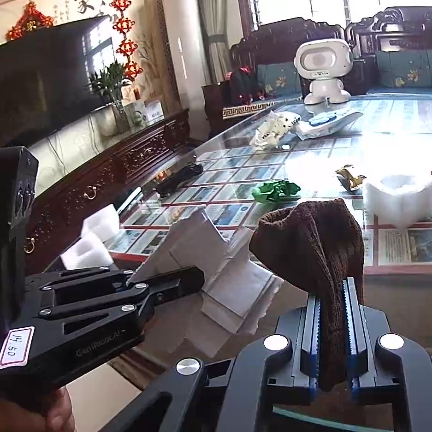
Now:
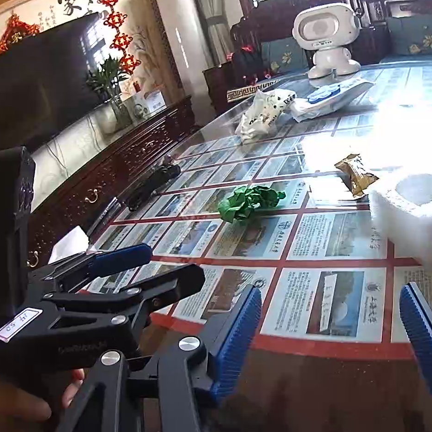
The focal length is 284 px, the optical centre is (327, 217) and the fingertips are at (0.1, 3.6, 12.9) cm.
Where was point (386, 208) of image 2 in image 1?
[373, 193]
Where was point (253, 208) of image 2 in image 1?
[279, 195]
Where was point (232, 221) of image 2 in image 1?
[264, 202]
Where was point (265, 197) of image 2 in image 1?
[288, 187]
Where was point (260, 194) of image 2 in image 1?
[284, 185]
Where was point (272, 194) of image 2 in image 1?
[293, 186]
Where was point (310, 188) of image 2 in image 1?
[318, 185]
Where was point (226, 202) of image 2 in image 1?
[257, 190]
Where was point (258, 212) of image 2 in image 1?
[281, 199]
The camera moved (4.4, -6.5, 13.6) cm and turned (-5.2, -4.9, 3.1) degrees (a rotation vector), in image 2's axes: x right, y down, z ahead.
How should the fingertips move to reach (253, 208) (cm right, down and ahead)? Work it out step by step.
In image 1: (279, 195)
Lens distortion: small
With the camera's turn undone = (279, 195) rotated by (5.2, 4.9, -3.1) degrees = (301, 171)
Parallax in x = 301 - 253 = 48 px
Pixels from centre = 301 - 327 = -26 px
Depth = (focal length * move right - pixels from centre * move ahead) / parallax = (284 * 4.4 - (-26) * 13.6) / 48 = (1249.6 - (-353.6)) / 48 = 1603.2 / 48 = 33.4 cm
Right of the camera: about -8.9 cm
Down from the camera: about -1.1 cm
Offset = (right, down, depth) - fingertips = (-8.9, -1.1, 33.4) - (0.1, 3.6, 12.9) = (-9.0, -4.7, 20.5) cm
Between the fingers? no
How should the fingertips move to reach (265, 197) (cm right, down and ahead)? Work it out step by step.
In image 1: (288, 187)
Lens distortion: small
With the camera's turn undone = (288, 187) rotated by (5.2, 4.9, -3.1) degrees = (310, 162)
Parallax in x = 310 - 265 = 45 px
Pixels from centre = 310 - 327 = -17 px
Depth = (focal length * move right - pixels from centre * move ahead) / parallax = (284 * 4.4 - (-17) * 13.6) / 45 = (1249.6 - (-231.2)) / 45 = 1480.8 / 45 = 32.9 cm
Right of the camera = (x - centre x) * depth / focal length = (265 - 327) * 32.9 / 284 = -7.2 cm
Down from the camera = (y - centre y) * depth / focal length = (197 - 217) * 32.9 / 284 = -2.3 cm
Offset = (right, down, depth) - fingertips = (-7.2, -2.3, 32.9) - (0.1, 3.6, 12.9) = (-7.3, -5.9, 20.0) cm
Between the fingers? no
